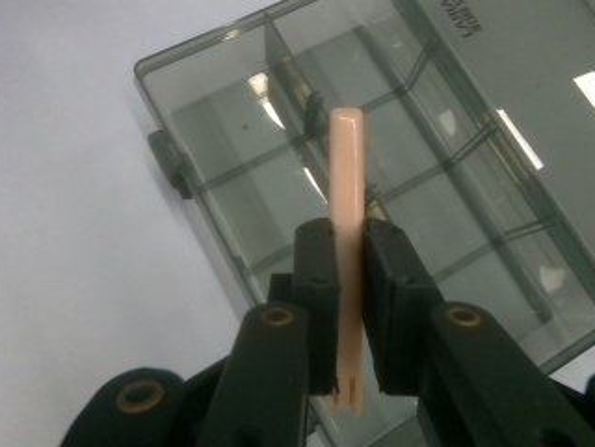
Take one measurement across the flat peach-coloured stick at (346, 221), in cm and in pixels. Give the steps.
Real size: about 6.5 cm
Edges: (346, 108), (346, 406)
Apparent size = 406 - 108 = 298 px
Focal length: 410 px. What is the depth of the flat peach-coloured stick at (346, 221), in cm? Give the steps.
Distance = focal length * real size / apparent size = 410 * 6.5 / 298 = 8.9 cm
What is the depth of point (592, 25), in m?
0.238
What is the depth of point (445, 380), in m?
0.062
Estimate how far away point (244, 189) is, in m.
0.205
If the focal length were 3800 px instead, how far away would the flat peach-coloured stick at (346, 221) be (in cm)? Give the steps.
Distance = focal length * real size / apparent size = 3800 * 6.5 / 298 = 82.9 cm
